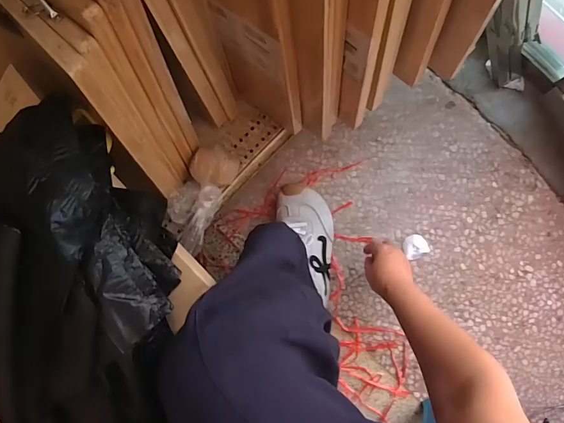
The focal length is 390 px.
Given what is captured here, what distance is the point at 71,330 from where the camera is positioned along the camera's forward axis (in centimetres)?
32.0

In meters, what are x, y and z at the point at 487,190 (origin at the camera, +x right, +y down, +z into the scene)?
(0.369, -0.049, 0.647)

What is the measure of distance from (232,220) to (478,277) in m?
0.490

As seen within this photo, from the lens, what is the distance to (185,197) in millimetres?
592

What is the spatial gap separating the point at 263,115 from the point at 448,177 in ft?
1.138

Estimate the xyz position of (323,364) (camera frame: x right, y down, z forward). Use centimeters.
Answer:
(3.8, 14.3, 34.9)

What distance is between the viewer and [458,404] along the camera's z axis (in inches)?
12.04

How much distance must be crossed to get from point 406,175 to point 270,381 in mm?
512

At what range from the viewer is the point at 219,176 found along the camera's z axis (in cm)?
55.5

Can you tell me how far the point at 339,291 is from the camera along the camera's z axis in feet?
2.362

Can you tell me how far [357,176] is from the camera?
0.714 m

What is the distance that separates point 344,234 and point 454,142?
271 millimetres

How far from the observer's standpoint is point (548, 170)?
0.611 m

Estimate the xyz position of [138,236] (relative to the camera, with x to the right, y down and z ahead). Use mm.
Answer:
(-142, 22, 374)

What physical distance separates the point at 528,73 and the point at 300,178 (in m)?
0.487

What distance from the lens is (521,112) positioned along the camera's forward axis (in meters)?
0.623

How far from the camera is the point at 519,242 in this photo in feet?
2.056

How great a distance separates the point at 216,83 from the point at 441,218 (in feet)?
1.479
